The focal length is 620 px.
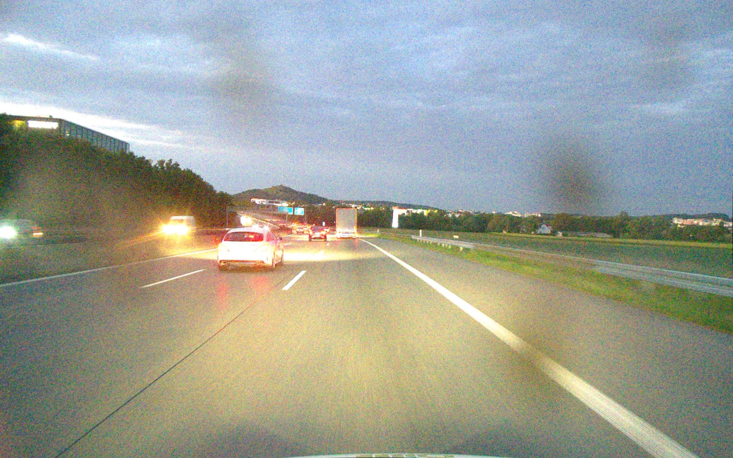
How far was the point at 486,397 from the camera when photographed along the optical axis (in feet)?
18.4

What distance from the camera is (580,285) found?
1604 centimetres

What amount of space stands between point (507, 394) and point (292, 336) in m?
3.79

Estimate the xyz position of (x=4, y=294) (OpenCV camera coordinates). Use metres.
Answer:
(-7.99, 1.44, 13.38)

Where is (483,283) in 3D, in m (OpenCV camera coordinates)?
(3.10, 1.54, 17.19)

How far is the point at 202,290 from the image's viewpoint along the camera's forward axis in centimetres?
1442

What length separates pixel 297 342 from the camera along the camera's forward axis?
806 cm

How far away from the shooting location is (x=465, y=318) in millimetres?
10382

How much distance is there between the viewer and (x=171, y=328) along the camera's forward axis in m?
9.17

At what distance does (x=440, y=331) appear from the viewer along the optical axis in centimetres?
901

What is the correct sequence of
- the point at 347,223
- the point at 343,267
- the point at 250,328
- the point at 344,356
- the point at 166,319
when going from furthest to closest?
the point at 347,223, the point at 343,267, the point at 166,319, the point at 250,328, the point at 344,356

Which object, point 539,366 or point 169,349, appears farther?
point 169,349

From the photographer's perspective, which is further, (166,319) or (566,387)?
(166,319)

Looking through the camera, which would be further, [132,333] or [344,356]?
[132,333]

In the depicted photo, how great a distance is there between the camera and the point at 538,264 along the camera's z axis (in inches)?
835

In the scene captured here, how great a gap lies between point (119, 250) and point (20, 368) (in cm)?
1949

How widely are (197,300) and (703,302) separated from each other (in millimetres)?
9639

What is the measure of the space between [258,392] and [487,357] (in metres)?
2.86

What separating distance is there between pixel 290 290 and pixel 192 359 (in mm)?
7552

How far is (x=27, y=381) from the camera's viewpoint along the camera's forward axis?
594cm

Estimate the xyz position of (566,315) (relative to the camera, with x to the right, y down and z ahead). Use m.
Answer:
(3.45, 1.53, 10.95)

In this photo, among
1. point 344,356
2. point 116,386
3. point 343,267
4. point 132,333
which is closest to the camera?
point 116,386

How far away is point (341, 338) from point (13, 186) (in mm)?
75235
